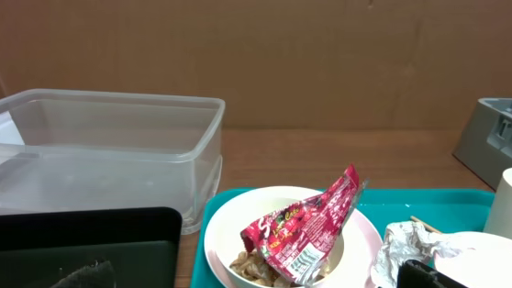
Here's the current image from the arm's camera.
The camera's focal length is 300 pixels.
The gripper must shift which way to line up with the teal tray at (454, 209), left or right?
right
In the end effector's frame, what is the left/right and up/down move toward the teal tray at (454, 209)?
right by 26.4 cm / down by 15.5 cm
